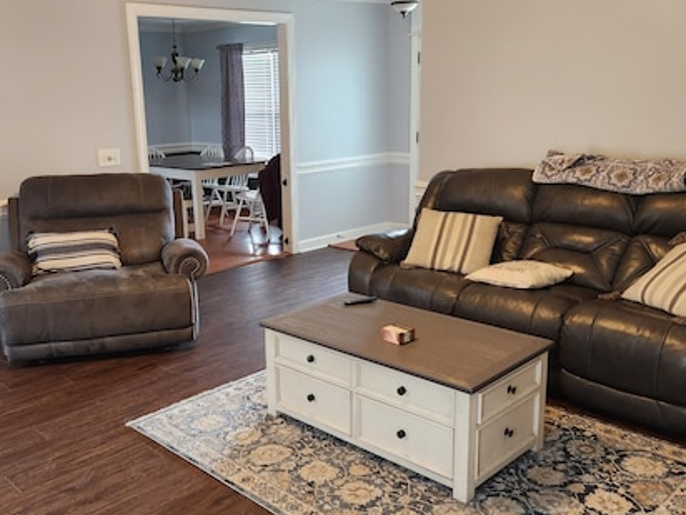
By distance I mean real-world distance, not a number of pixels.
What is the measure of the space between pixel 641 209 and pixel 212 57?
22.8 feet

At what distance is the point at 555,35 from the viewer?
14.2 feet

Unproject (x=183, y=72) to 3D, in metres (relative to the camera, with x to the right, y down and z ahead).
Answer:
(-2.06, -2.39, 8.86)

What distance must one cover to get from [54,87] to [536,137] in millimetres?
3254

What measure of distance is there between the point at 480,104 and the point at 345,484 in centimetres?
296

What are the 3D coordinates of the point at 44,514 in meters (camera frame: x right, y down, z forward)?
(-1.09, 0.94, 2.46)

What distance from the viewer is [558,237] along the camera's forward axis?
401 cm

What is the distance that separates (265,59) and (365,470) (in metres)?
6.95

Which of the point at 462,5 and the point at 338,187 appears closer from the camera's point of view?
the point at 462,5

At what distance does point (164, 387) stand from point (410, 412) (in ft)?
4.96

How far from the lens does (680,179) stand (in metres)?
3.63

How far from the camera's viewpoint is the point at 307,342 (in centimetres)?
292

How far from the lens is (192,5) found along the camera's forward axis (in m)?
5.42

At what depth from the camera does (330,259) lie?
6.40 m

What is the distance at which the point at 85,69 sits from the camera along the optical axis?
4823mm

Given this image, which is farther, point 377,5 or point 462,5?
point 377,5

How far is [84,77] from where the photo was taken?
15.8 feet

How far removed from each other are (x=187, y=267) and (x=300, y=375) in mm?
1410

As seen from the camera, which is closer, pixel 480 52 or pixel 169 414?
pixel 169 414

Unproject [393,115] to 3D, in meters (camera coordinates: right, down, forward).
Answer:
(0.51, -1.45, 7.18)

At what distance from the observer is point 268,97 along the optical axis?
8.77 meters

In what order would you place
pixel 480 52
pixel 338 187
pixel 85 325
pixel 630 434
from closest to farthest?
pixel 630 434
pixel 85 325
pixel 480 52
pixel 338 187

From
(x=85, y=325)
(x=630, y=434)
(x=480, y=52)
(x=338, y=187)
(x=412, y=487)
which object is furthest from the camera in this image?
(x=338, y=187)
